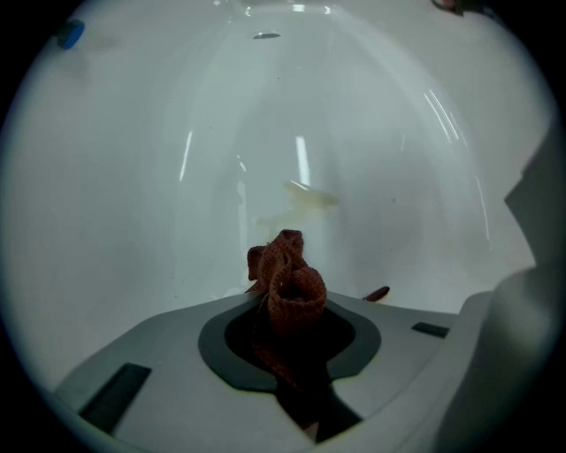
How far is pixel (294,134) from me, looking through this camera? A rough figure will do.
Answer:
130 mm.
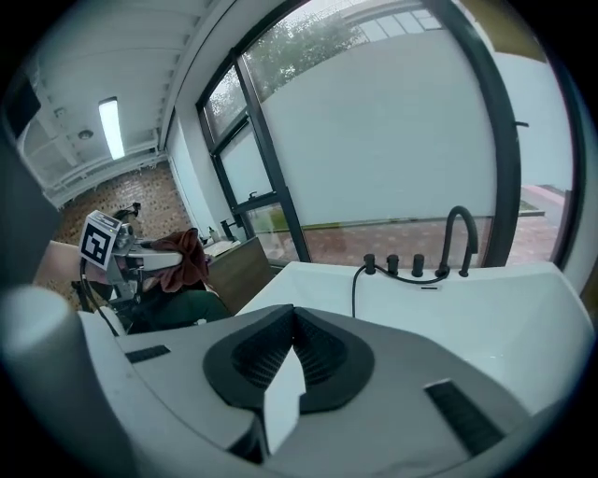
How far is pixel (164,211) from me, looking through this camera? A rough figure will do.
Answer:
2055 mm.
